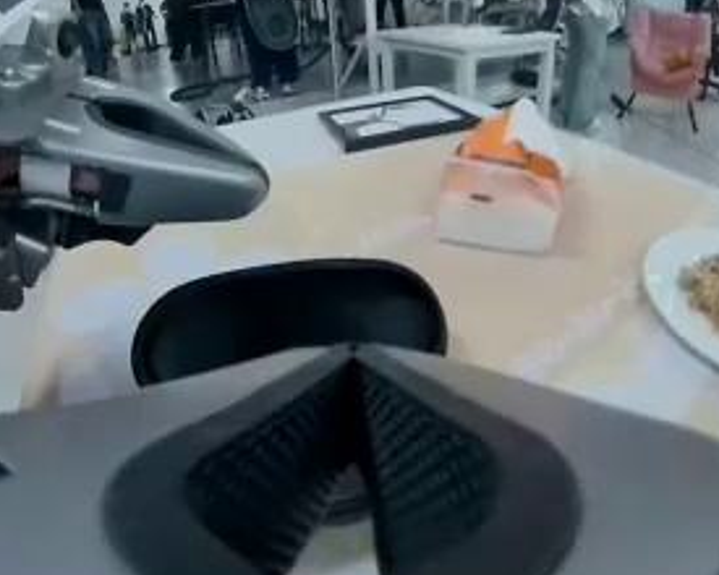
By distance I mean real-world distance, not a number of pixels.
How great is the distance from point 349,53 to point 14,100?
107.30 inches

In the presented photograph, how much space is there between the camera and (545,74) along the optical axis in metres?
1.561

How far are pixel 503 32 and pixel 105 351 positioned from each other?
1965mm

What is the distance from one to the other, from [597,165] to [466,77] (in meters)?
1.254

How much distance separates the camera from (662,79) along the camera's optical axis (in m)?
2.258

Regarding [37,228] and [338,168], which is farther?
[338,168]

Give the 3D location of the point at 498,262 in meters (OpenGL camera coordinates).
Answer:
(0.103, 0.015, -0.288)

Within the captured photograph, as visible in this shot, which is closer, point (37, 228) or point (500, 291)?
point (37, 228)

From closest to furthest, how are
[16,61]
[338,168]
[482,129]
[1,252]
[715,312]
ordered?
[16,61]
[1,252]
[715,312]
[482,129]
[338,168]

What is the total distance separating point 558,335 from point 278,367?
0.617ft

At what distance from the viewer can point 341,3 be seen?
7.196ft

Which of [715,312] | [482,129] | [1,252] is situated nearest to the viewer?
[1,252]

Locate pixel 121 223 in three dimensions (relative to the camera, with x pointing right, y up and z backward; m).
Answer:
(-0.090, 0.019, -0.135)

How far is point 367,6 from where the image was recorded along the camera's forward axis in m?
1.729

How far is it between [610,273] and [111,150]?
1.012 feet

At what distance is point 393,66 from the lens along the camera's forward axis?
1.941m

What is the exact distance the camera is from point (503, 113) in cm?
30.1

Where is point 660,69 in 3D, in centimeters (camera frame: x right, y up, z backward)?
(236.3, 149.0, -224.5)

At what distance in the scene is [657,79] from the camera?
2285 millimetres

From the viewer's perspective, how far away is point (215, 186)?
0.134 metres

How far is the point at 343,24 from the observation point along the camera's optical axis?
2247 mm

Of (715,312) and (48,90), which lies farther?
(715,312)

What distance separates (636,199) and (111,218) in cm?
41.1
